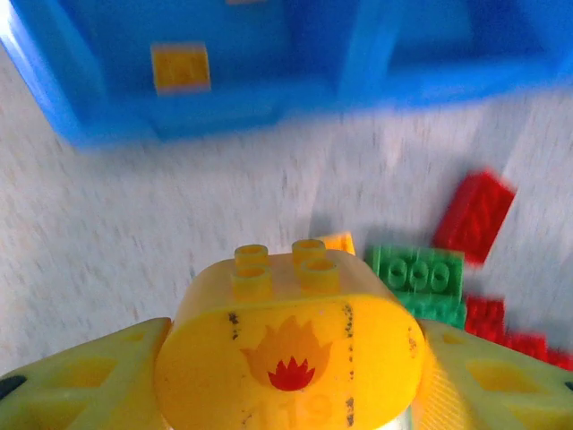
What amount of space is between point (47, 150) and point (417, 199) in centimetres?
24.9

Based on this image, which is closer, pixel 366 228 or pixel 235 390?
pixel 235 390

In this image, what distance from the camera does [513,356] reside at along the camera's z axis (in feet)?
0.226

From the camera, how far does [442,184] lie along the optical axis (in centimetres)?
26.4

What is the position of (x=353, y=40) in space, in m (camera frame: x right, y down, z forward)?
(0.031, -0.081, 0.161)

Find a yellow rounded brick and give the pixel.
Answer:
(286, 345)

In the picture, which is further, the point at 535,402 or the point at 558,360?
the point at 558,360

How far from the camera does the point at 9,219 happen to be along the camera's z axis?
0.202m

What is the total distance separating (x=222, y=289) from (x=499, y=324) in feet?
0.798

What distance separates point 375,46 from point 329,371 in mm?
153

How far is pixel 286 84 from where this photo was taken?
0.609ft

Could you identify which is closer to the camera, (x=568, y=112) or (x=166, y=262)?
(x=166, y=262)

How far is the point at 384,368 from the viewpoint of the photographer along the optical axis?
0.072 meters

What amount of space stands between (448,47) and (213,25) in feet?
0.591

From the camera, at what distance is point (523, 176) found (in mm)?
280

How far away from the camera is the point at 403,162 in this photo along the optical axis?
0.848ft

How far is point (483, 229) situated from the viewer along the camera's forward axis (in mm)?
244

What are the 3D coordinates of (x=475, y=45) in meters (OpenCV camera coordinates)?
(0.150, -0.134, 0.274)
